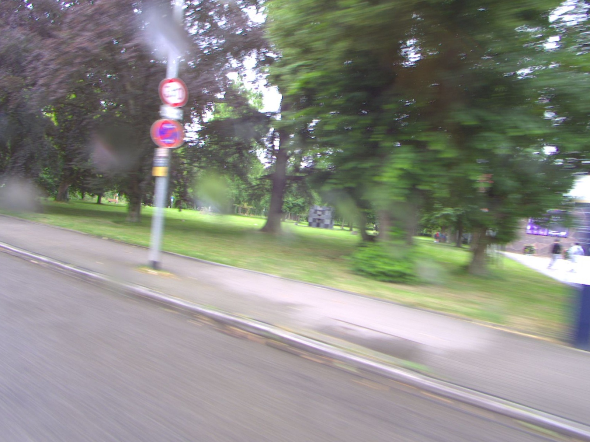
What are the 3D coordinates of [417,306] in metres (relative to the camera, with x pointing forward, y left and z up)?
(6.85, -2.34, -1.57)

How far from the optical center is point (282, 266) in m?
9.88

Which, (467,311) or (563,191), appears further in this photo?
(563,191)

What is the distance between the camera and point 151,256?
397 inches

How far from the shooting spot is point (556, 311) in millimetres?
7564

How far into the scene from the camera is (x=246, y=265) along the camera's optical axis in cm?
963

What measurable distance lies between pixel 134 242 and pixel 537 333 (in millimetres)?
10942

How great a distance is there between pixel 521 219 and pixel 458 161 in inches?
153

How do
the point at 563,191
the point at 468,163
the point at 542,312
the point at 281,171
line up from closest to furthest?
the point at 542,312 < the point at 468,163 < the point at 563,191 < the point at 281,171

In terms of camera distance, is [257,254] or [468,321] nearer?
[468,321]

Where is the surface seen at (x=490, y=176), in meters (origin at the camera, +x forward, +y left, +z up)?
(9.69, -5.23, 1.14)

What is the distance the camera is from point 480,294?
8.59 meters

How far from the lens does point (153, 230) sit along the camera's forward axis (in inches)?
672

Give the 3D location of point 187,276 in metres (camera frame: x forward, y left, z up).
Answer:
(7.93, 2.34, -1.16)

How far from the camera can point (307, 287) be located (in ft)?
25.7

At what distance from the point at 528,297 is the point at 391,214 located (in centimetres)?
387

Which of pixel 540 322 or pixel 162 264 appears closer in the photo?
pixel 540 322

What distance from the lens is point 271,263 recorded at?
10.0 m

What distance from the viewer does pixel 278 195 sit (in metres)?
23.0

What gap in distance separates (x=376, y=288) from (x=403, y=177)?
271 cm

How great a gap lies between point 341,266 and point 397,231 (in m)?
2.06

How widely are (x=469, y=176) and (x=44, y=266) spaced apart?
10139 mm

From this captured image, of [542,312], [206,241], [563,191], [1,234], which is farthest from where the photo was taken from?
[206,241]
